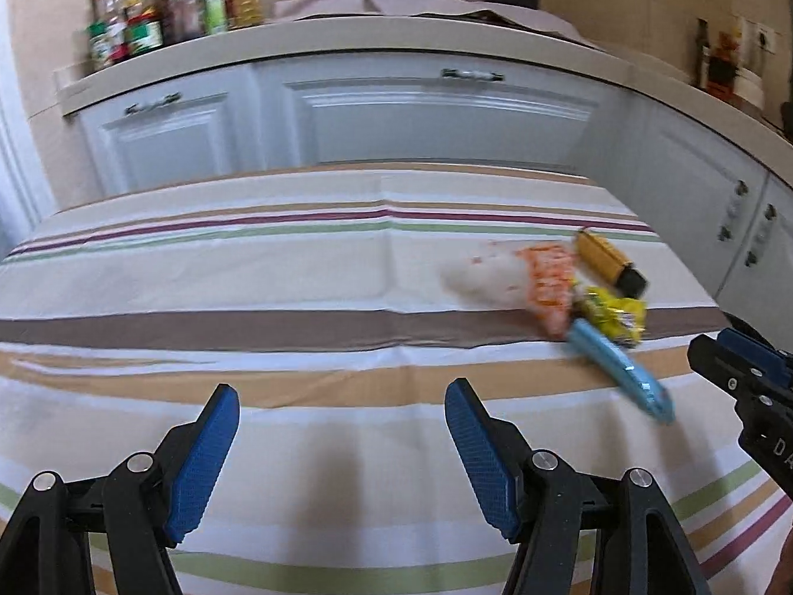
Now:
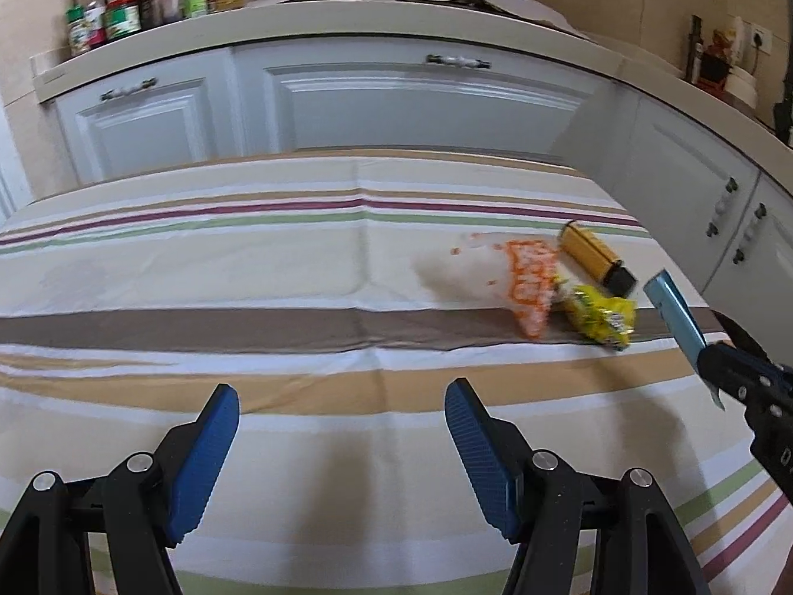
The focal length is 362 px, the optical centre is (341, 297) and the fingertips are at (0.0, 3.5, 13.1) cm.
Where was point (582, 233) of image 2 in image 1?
[595, 238]
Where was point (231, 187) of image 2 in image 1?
[256, 199]
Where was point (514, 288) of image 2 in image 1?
[534, 291]
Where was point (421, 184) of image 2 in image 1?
[442, 195]
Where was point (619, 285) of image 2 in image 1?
[631, 286]
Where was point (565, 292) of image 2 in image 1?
[580, 293]
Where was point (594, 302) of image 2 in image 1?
[606, 303]
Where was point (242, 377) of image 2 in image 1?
[275, 374]
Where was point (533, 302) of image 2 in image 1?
[554, 303]
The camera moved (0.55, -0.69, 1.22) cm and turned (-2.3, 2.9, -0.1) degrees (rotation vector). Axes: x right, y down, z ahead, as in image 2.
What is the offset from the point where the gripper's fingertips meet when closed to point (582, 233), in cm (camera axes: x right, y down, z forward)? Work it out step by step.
Same point in image 1: (595, 238)
Lens distortion: too large to triangulate
Depth ~ 22.1 cm
Right of the camera ~ 17.8 cm
Down from the camera ~ -4.7 cm
From the fingertips = (right, down, depth) - fingertips = (17.8, -4.7, 22.1) - (0.0, 3.5, 13.1) = (17.8, -8.2, 9.0) cm
If I closed now, would that point be between the fingertips? no
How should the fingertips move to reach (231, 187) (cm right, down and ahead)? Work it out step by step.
Same point in image 1: (256, 199)
Lens distortion: small
Corrected for the turn = (256, 199) rotated by (2.3, -2.9, 0.1) degrees = (235, 182)
Parallax in y = 182 - 187 = -5 px, too small to triangulate
Depth ~ 31.4 cm
Right of the camera ~ -10.2 cm
Down from the camera ~ -10.2 cm
From the fingertips = (right, down, depth) - fingertips = (-10.2, -10.2, 31.4) - (0.0, 3.5, 13.1) = (-10.2, -13.7, 18.3) cm
If I closed now, would that point be between the fingertips? no
